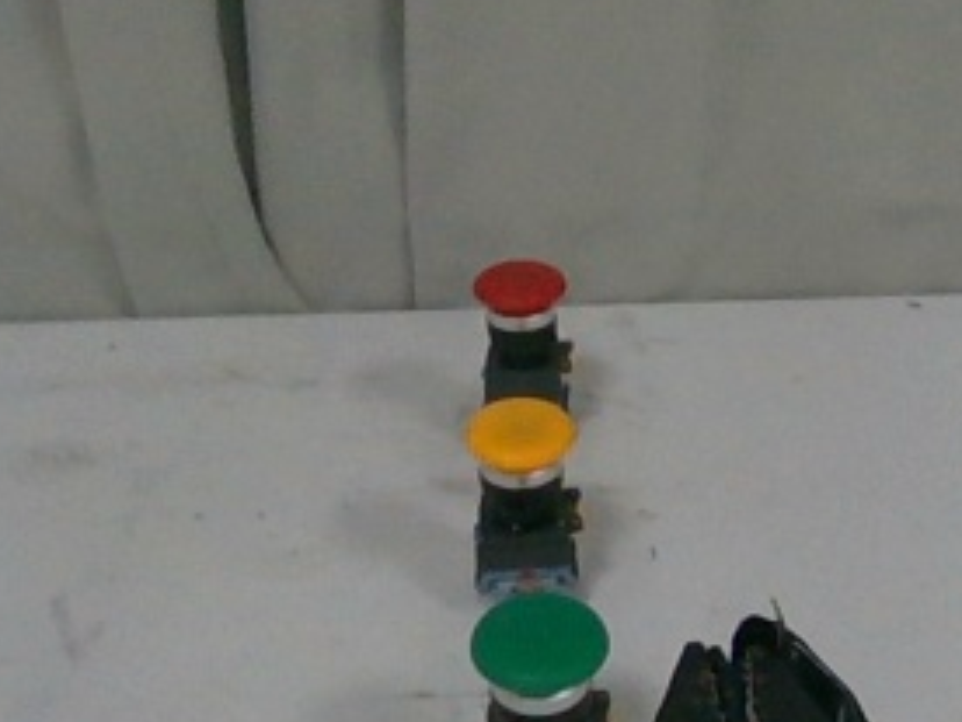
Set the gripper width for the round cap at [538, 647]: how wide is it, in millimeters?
38 mm

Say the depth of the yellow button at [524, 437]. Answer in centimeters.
47.1 cm

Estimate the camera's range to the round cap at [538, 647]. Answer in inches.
15.0 in

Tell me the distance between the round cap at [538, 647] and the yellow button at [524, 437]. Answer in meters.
0.104 m

